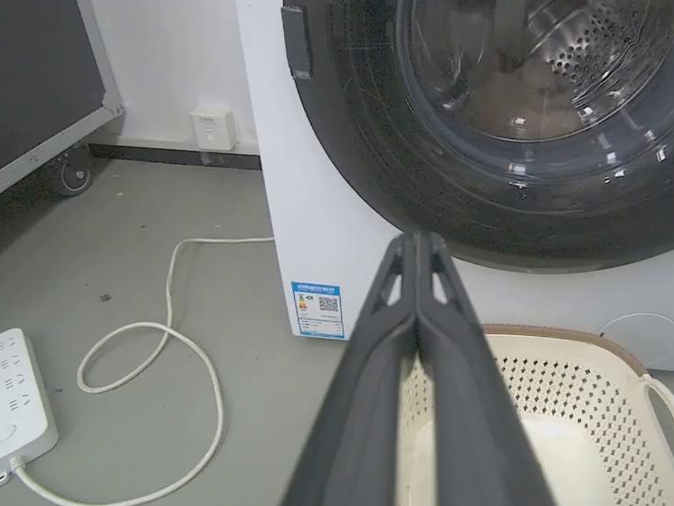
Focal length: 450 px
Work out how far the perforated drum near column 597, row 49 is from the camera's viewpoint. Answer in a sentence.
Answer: The distance between the lens and the perforated drum near column 597, row 49 is 39.1 cm.
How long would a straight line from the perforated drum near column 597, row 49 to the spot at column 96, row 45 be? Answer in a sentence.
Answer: As the crow flies, the perforated drum near column 597, row 49 to the spot at column 96, row 45 is 111.3 cm.
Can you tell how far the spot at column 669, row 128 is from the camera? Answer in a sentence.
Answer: The camera sees the spot at column 669, row 128 at a depth of 38.3 cm.
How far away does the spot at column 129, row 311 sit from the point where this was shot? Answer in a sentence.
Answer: Judging by eye, the spot at column 129, row 311 is 85.1 cm from the camera.
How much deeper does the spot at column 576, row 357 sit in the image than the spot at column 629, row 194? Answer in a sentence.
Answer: Relative to the camera, the spot at column 576, row 357 is deeper than the spot at column 629, row 194 by 11.8 cm.
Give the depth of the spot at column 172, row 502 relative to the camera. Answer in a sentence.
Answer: The picture puts the spot at column 172, row 502 at a depth of 58.3 cm.
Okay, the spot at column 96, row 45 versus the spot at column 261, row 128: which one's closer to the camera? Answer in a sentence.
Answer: Of the spot at column 96, row 45 and the spot at column 261, row 128, the shallower in depth is the spot at column 261, row 128.
